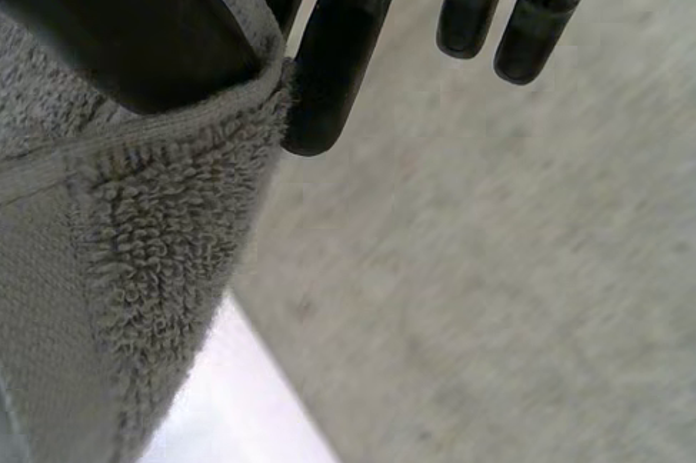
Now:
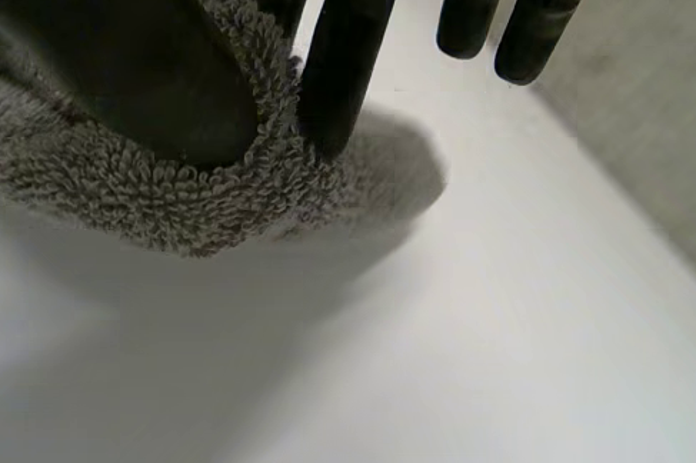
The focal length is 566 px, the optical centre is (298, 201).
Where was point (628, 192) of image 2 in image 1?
[321, 428]
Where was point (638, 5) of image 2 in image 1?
[333, 266]
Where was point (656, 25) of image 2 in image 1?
[345, 286]
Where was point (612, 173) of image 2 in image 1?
[309, 409]
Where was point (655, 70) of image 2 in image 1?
[343, 324]
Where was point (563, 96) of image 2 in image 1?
[274, 333]
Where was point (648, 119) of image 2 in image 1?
[337, 364]
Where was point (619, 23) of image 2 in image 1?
[319, 279]
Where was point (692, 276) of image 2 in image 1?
out of view
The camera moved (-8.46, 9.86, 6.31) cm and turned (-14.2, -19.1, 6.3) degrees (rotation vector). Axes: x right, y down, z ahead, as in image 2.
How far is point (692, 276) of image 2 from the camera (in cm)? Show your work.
Match in image 1: out of view, so can't triangulate
Depth ≈ 57.7 cm
